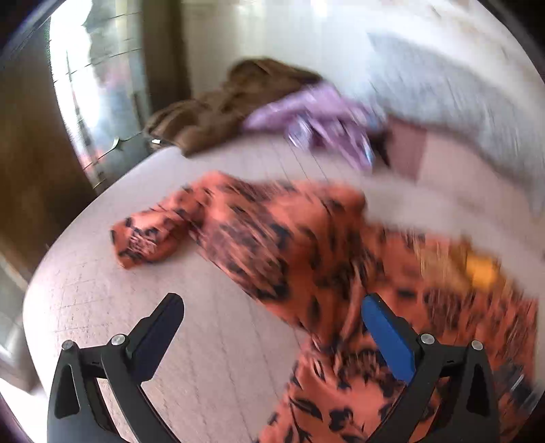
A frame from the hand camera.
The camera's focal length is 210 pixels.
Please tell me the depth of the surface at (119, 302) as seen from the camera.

0.191 metres

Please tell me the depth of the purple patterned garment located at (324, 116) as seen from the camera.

0.358 metres

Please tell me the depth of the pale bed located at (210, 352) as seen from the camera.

0.168 metres

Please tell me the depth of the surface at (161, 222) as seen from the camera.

0.239 metres

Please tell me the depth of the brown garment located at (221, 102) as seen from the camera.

0.439 metres

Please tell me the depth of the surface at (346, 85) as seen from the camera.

0.580 metres

